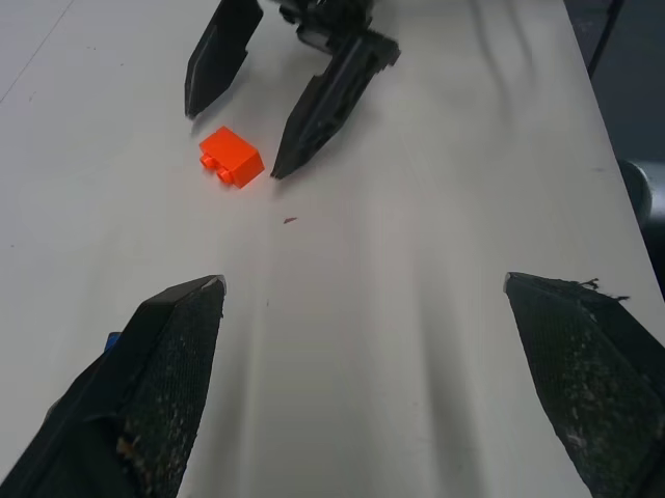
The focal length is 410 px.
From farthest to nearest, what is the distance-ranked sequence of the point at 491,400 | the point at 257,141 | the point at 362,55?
1. the point at 257,141
2. the point at 362,55
3. the point at 491,400

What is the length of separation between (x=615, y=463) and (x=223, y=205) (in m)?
0.199

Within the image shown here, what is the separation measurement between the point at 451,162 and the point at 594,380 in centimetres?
17.1

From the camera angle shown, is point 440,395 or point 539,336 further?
point 440,395

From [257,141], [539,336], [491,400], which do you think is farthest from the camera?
[257,141]

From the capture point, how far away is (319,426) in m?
0.162

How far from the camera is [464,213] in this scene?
206 mm

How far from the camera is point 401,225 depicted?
0.677 feet

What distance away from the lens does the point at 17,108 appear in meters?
0.292

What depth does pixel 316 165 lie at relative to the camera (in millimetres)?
231

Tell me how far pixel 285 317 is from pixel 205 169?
107mm

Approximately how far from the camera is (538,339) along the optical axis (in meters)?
0.088

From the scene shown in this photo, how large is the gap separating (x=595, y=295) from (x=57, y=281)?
230mm

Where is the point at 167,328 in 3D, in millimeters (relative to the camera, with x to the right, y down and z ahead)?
(-27, 12, 69)

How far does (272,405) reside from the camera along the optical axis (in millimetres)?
168

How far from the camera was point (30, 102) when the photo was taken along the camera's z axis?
29.5cm

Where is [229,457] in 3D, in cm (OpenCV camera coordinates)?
(-3.8, 7.8, 15.8)

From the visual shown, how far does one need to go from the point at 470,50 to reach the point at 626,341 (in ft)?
0.839

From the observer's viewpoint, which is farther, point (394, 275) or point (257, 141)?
point (257, 141)

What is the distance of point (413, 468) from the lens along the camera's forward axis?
0.497 feet

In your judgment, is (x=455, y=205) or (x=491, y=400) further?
(x=455, y=205)

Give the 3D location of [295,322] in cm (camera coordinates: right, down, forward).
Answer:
(-1.5, 3.0, 18.6)

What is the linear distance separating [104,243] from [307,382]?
13.4 centimetres
